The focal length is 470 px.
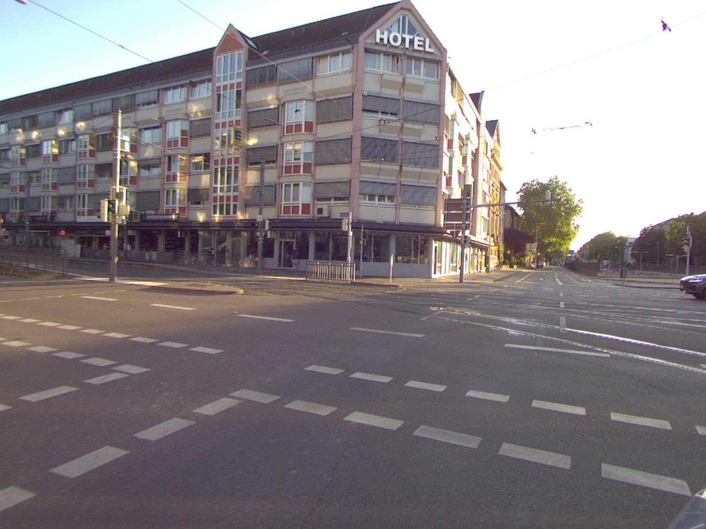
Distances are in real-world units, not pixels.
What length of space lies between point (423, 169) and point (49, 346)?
3049 cm

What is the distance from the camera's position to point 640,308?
49.3 ft

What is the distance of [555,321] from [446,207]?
77.8ft

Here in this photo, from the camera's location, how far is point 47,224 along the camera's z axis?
49843 millimetres

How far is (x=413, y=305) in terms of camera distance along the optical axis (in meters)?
13.0

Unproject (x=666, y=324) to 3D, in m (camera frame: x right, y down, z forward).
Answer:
(7.15, 1.33, 11.14)

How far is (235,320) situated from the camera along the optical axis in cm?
972

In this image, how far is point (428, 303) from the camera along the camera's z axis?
1409 centimetres

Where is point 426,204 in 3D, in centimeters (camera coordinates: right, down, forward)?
(538, -433, 3530)

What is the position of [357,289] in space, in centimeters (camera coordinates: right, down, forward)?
(16, 94, 1834)

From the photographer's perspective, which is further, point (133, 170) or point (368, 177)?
point (133, 170)

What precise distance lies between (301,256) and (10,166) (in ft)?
139

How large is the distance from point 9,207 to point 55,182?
9156 millimetres

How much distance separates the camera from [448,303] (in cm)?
1398

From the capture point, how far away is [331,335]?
8319 mm

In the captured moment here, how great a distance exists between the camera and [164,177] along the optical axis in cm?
4292

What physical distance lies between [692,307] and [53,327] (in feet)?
60.7

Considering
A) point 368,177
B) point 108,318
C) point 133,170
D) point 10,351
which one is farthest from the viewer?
point 133,170

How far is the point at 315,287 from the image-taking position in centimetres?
1837

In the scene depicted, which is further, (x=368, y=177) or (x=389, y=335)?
(x=368, y=177)

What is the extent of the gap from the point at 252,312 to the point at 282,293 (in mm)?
4395

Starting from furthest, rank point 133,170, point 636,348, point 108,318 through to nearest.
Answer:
point 133,170 → point 108,318 → point 636,348

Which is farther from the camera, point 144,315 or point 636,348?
point 144,315
